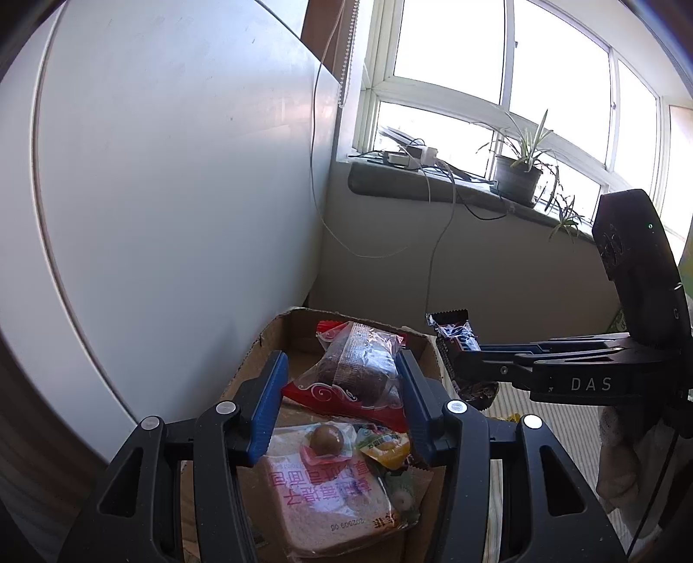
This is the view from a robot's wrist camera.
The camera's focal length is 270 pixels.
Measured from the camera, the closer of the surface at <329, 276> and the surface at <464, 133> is the surface at <329, 276>.
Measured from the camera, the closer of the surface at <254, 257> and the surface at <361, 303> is the surface at <254, 257>.
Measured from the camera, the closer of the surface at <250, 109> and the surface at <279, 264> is the surface at <250, 109>.
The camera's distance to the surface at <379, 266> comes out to 69.4 centimetres.
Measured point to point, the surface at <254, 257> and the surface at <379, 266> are 44.3 centimetres apart.
